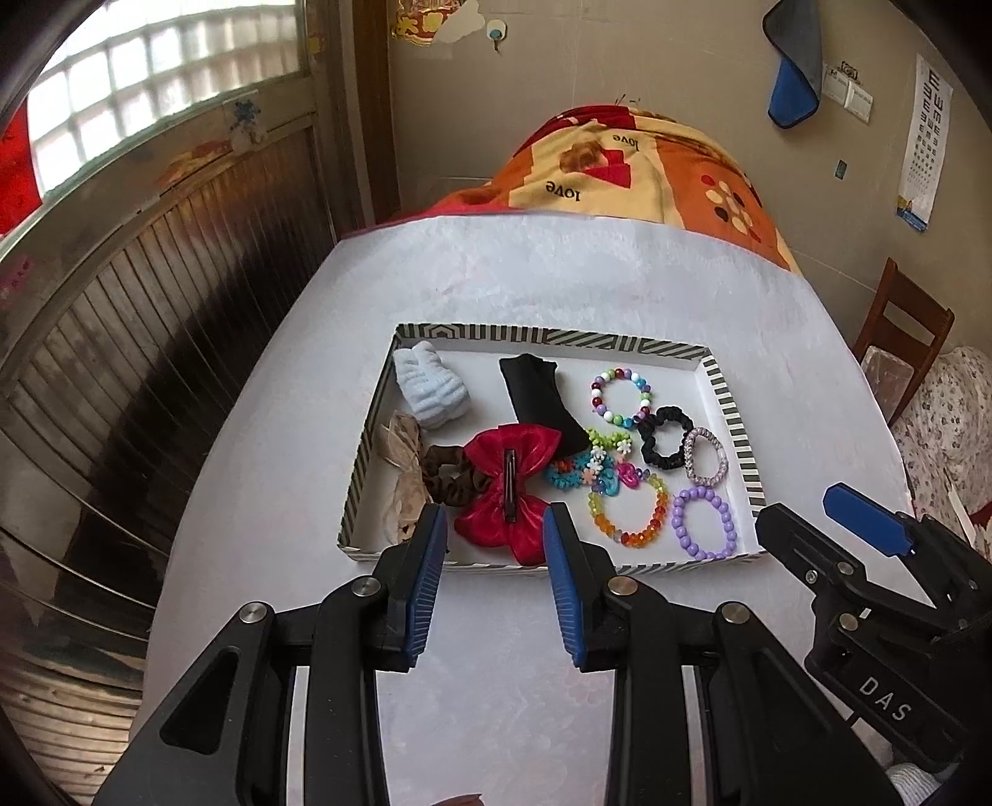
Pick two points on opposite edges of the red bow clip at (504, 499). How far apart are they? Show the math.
Actual span: about 9.2 cm
Edge pixels: (498, 546), (515, 424)
Span in the image = sqrt((515 - 498)^2 + (546 - 424)^2) = 123 px
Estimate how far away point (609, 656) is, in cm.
6.5
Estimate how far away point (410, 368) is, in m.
0.322
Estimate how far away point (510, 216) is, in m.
0.469
